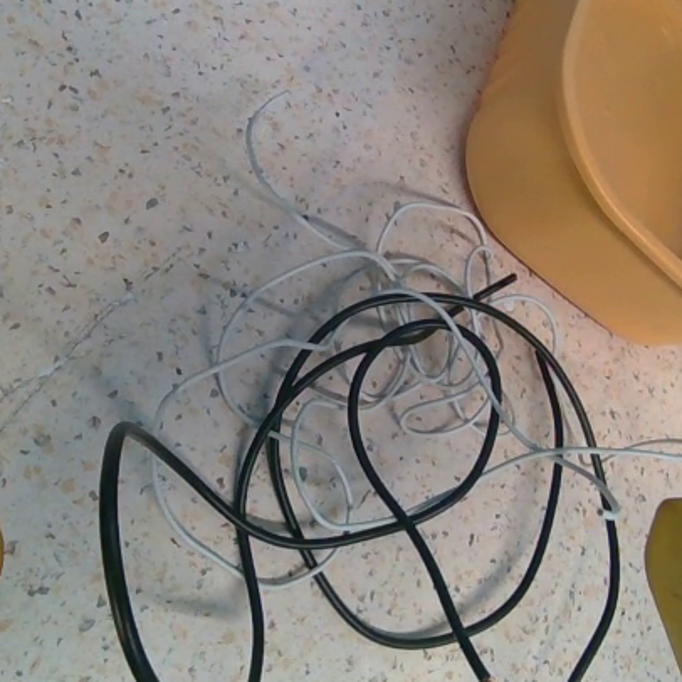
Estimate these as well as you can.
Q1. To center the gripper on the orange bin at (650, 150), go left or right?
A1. right

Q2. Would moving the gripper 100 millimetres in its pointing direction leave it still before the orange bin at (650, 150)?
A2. yes

